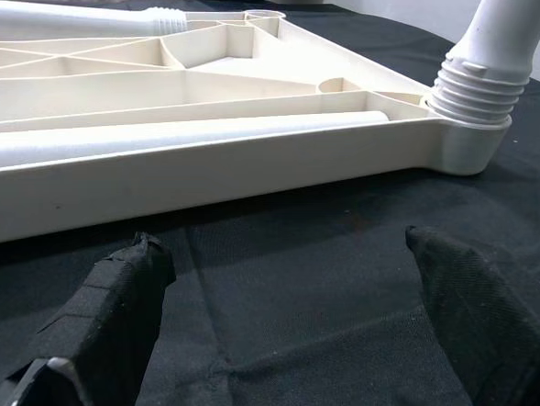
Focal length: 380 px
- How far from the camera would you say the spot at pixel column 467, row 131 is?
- 22.4 centimeters
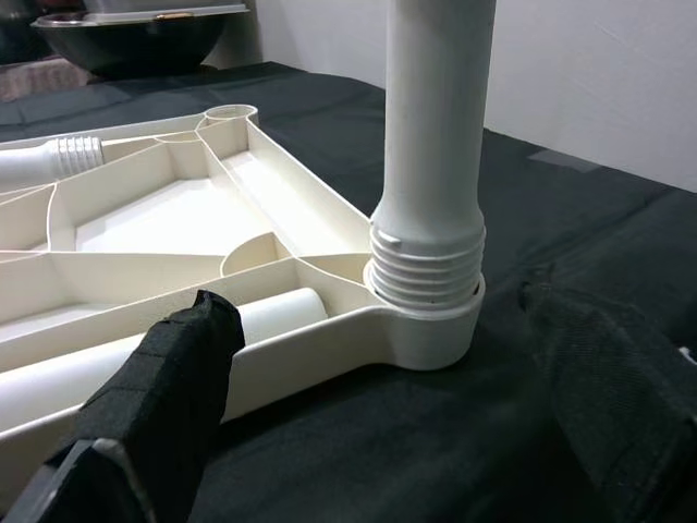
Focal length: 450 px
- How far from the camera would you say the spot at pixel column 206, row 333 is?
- 8.4 centimeters
